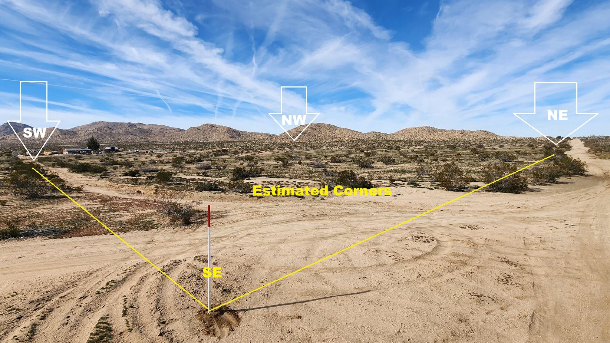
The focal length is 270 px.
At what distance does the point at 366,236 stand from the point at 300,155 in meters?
40.2

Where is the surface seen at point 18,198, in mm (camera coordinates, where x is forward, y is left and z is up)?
(17583, 18350, -1759)

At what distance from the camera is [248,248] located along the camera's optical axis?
9.90 metres

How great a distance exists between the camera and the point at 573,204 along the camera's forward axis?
51.0ft

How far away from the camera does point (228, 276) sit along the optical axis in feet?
25.8

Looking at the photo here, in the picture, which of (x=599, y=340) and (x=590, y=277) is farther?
(x=590, y=277)

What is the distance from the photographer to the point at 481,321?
19.8 ft

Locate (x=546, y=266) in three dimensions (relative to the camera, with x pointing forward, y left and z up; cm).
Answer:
(832, -732, -289)

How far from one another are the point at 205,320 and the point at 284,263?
10.3ft

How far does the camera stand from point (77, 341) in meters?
5.43

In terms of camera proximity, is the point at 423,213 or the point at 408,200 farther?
the point at 408,200

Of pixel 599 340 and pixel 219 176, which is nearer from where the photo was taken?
pixel 599 340

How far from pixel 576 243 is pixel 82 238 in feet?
60.9

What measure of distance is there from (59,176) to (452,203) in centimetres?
3639

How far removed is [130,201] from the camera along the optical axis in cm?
1683

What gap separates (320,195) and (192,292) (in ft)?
41.4

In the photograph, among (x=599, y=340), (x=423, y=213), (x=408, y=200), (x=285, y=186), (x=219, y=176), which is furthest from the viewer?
(x=219, y=176)

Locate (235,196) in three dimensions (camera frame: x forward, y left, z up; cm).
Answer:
(1886, 477, -173)

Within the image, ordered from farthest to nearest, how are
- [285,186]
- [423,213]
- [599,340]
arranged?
[285,186] → [423,213] → [599,340]

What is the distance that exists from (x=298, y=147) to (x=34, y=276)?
6690cm

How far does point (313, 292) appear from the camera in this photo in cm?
714

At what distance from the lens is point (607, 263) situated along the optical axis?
8.43 meters

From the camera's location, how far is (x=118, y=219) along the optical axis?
1316cm
